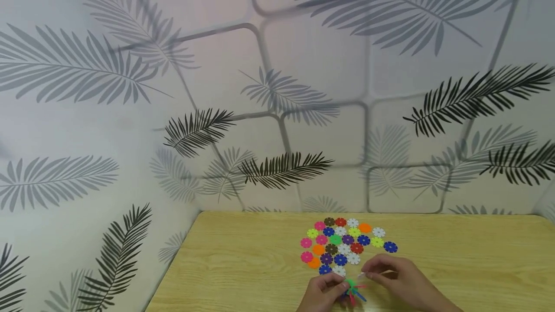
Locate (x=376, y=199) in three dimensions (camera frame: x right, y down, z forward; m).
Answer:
(0.286, 0.135, 0.643)

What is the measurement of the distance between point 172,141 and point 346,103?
460 millimetres

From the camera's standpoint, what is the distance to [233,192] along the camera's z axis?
0.731 m

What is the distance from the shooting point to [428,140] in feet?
1.640

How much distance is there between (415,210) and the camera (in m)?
0.639

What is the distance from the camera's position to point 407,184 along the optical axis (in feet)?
1.922

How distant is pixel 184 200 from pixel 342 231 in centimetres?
51.5

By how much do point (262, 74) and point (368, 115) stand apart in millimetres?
249

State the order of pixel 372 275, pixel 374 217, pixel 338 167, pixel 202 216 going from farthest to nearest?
pixel 202 216, pixel 374 217, pixel 338 167, pixel 372 275

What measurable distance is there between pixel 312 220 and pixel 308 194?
9.5cm

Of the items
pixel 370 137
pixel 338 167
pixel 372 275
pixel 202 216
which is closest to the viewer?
pixel 372 275

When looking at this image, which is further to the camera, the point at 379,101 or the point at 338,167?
the point at 338,167

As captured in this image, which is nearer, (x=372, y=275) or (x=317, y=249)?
(x=372, y=275)

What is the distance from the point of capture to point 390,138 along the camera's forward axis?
0.515m

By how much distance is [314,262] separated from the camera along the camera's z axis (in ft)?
1.914

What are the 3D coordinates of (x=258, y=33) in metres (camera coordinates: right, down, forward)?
(-0.034, -0.252, 0.414)

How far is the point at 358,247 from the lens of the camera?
59.5 cm

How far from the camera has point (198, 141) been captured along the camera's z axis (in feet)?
1.962

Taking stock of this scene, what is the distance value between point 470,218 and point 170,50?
0.864 meters

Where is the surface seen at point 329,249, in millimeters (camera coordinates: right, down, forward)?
(144, 279, 607)

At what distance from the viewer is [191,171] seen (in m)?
0.689

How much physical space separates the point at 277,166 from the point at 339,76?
307mm
